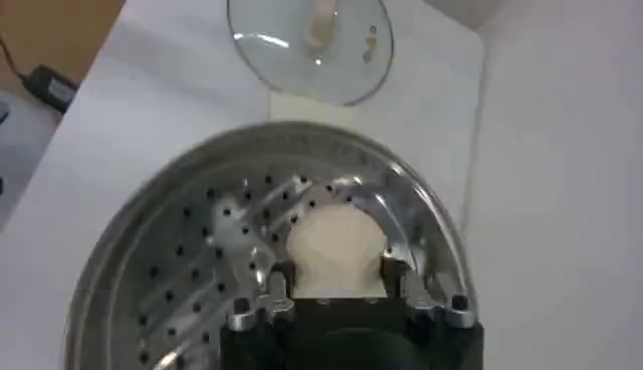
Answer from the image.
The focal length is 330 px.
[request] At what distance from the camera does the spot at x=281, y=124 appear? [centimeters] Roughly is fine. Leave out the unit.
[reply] 25
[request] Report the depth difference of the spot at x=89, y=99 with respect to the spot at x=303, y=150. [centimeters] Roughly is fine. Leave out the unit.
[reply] 11
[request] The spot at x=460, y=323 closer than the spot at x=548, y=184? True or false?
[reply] true
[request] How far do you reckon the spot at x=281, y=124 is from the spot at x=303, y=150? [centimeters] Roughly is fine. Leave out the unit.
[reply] 6
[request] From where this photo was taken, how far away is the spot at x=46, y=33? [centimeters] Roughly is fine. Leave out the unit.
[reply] 101
